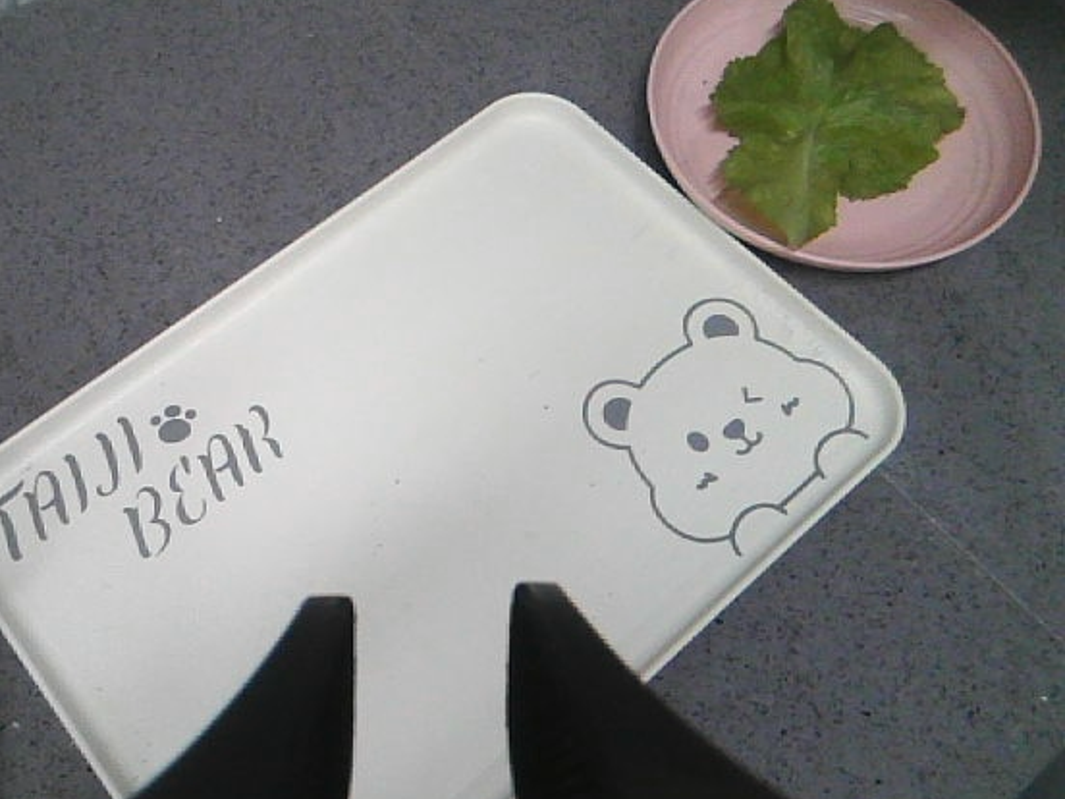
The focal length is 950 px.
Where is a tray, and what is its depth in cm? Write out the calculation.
Position in the image: (514, 371)
Opposite edges: (99, 774), (694, 209)
Apparent span = √((694 - 99)² + (774 - 209)²) = 821 px
Real span ≈ 38.1 cm
Depth = focal length × real span / apparent span = 950 × 38.1 / 821 = 44.1 cm
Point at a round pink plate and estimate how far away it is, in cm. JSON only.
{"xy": [963, 193], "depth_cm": 50.3}
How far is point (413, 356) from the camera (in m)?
0.469
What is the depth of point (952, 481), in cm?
44.1
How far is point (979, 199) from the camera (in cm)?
49.8
